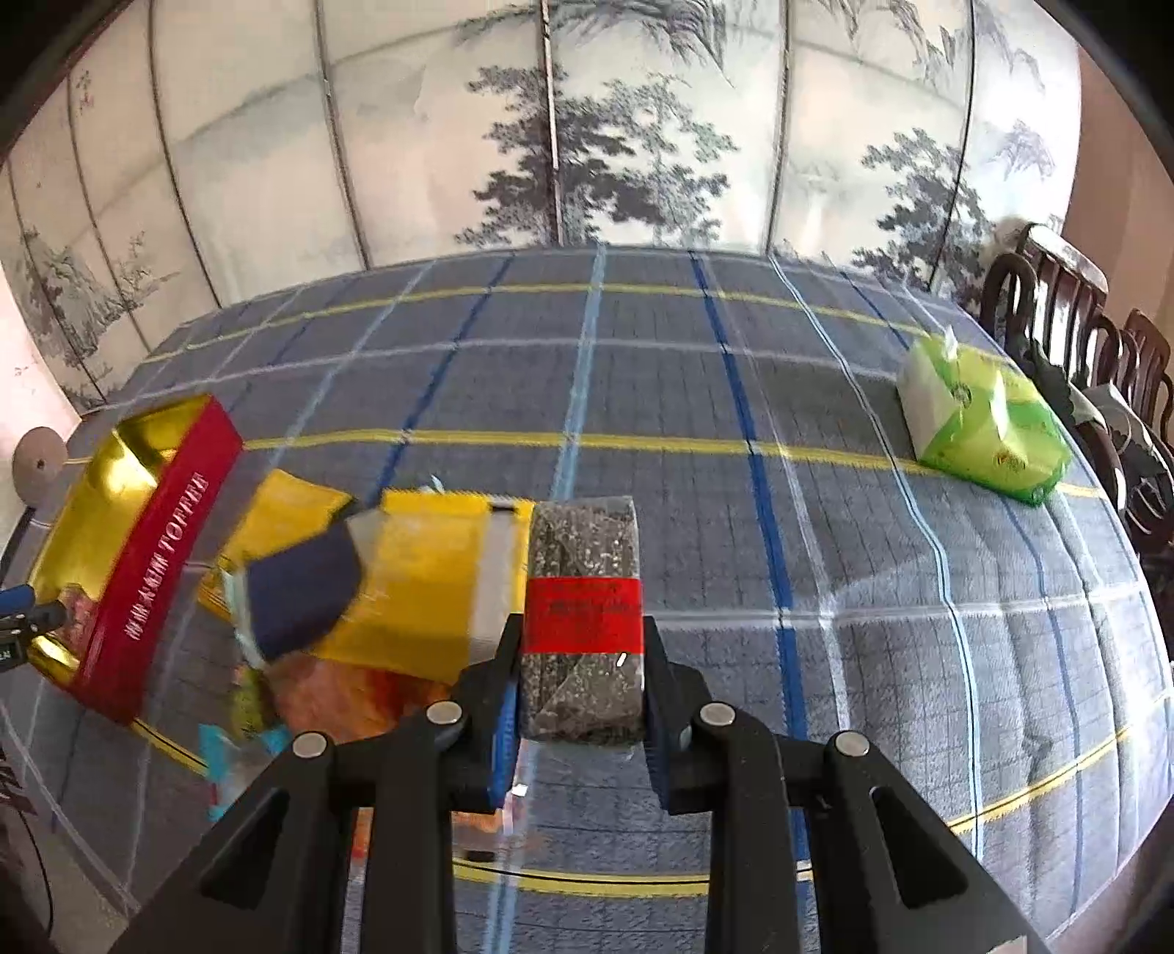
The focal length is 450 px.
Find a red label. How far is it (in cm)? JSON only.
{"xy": [572, 614], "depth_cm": 10.0}
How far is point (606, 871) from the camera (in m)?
0.120
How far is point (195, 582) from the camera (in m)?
0.198
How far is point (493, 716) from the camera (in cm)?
7.6
